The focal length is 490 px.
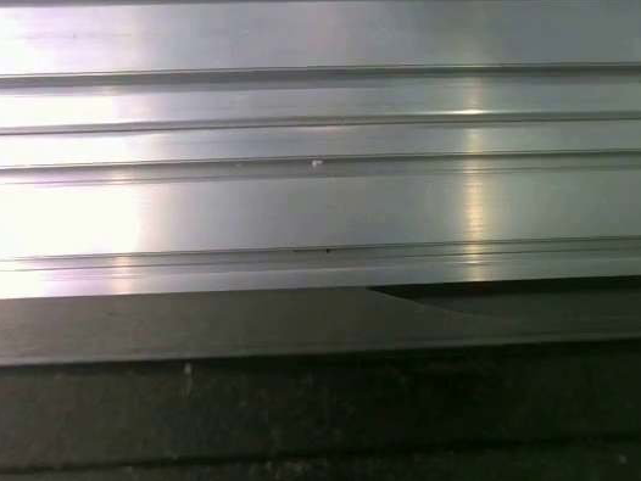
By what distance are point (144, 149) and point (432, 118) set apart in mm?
130

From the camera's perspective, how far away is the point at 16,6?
0.213m

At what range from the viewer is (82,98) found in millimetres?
214

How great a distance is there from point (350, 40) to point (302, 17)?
2.3 centimetres

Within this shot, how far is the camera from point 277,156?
0.219 meters

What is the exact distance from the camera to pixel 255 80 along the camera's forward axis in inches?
8.52

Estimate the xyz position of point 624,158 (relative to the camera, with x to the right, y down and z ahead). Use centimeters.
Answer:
(14.4, -3.9, 22.7)

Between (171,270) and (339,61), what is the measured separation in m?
0.121

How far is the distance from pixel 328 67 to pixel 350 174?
1.90 inches

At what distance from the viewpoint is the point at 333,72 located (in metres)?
0.218

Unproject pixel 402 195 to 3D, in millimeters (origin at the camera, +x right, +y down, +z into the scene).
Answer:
(38, -21, 225)

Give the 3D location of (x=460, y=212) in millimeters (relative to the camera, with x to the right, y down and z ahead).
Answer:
(65, -13, 226)

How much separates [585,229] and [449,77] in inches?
3.81

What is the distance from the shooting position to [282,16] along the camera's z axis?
0.708 ft

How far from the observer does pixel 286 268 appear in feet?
0.733

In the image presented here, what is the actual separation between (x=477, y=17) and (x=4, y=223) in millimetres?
231

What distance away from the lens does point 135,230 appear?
0.219m

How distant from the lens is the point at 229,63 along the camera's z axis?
0.215 m
